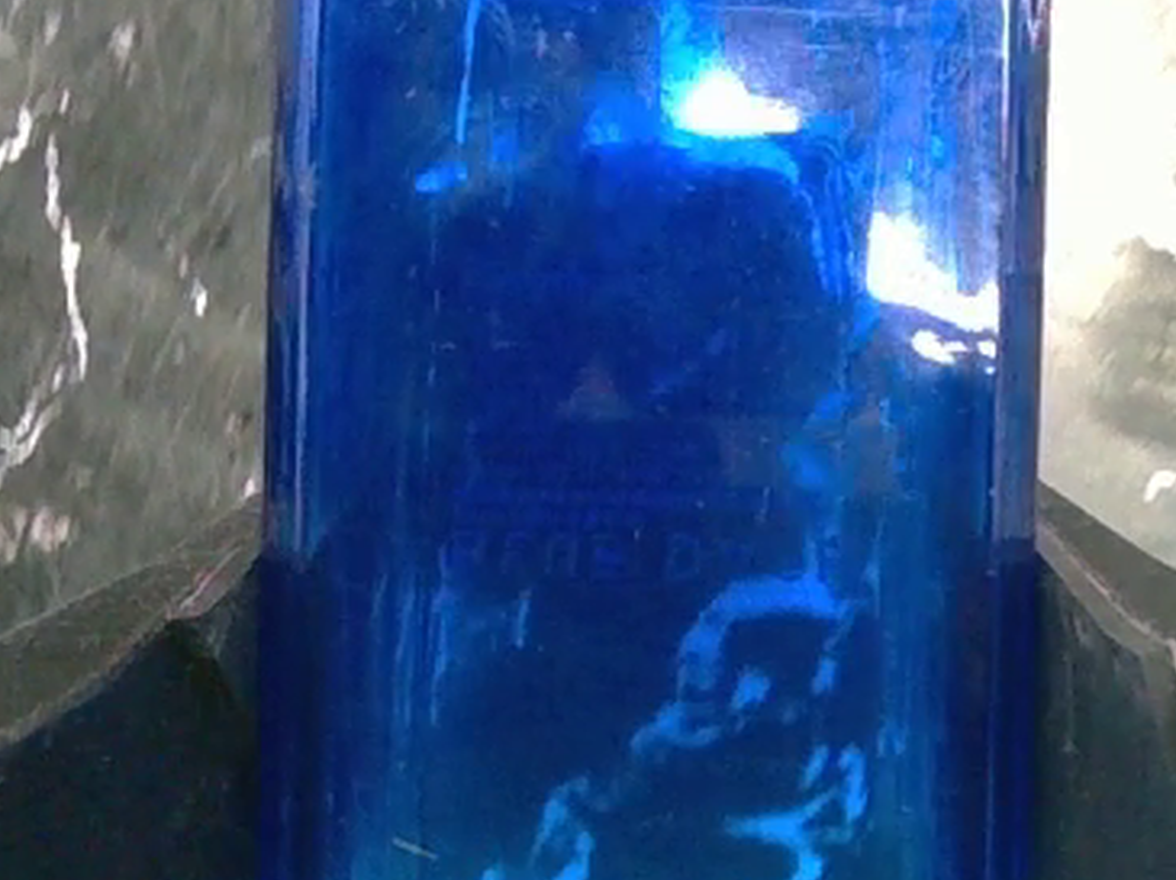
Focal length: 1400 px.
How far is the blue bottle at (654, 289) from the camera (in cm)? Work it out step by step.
Physical span ≈ 5.8 cm
Edges: (275, 282), (1038, 298)
Apparent span = √((1038 - 275)² + (298 - 282)²) = 763 px
Depth = focal length · physical span / apparent span = 1400 · 5.8 / 763 = 10.6 cm
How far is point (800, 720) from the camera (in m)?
0.104
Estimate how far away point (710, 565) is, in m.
0.104
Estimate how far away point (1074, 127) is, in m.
0.216
